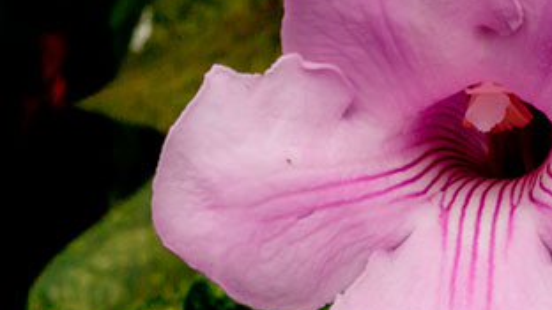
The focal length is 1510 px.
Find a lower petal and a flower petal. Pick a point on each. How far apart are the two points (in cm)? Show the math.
Lower petal: at (466, 300), depth ≈ 11.4 cm
Flower petal: at (282, 186), depth ≈ 11.7 cm
Difference across the image ≈ 1.7 cm
Depth difference = 11.7 - 11.4 = 0.3 cm
Total distance = √(difference across the image² + depth difference²) = √(1.7² + 0.3²) = 1.7 cm
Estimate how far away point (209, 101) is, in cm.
11.6
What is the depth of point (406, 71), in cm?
11.9
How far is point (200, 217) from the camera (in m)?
0.115
